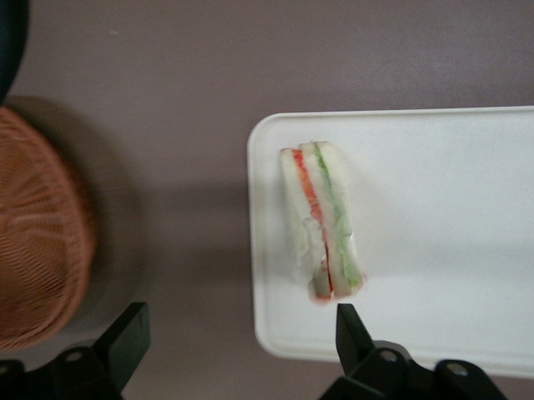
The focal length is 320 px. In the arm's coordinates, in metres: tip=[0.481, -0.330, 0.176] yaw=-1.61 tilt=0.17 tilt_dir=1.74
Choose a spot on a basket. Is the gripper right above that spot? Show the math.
Basket: pixel (37, 242)
Going straight down, the gripper lands at: (284, 220)
Gap right in the image ≈ -0.290 m
Gap up in the image ≈ -0.033 m
Image right, in the arm's axes = (cos(yaw), sin(yaw)) = (cos(-1.61), sin(-1.61)) = (-0.039, -0.999)
Image up, in the arm's axes = (-sin(yaw), cos(yaw)) = (0.999, -0.039)
Move = gap right * image right + gap up * image up = -0.290 * (-0.039, -0.999) + (-0.033) * (0.999, -0.039) = (-0.022, 0.291) m
Goal = tip + move = (0.481, -0.330) + (-0.022, 0.291) = (0.459, -0.039) m
Length of the move = sqrt((-0.022)^2 + 0.291^2) = 0.292 m
Lined up (within 0.02 m)? 0.292 >= 0.02, so no
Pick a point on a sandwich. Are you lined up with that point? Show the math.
Sandwich: pixel (321, 223)
Going straight down, the gripper lands at: (284, 220)
Gap right in the image ≈ 0.038 m
Gap up in the image ≈ 0.000 m
Image right, in the arm's axes = (cos(yaw), sin(yaw)) = (cos(-1.61), sin(-1.61)) = (-0.039, -0.999)
Image up, in the arm's axes = (-sin(yaw), cos(yaw)) = (0.999, -0.039)
Move = gap right * image right + gap up * image up = 0.038 * (-0.039, -0.999) + 0.000 * (0.999, -0.039) = (-0.001, -0.038) m
Goal = tip + move = (0.481, -0.330) + (-0.001, -0.038) = (0.480, -0.368) m
Length of the move = sqrt((-0.001)^2 + (-0.038)^2) = 0.038 m
Lined up (within 0.02 m)? 0.038 >= 0.02, so no
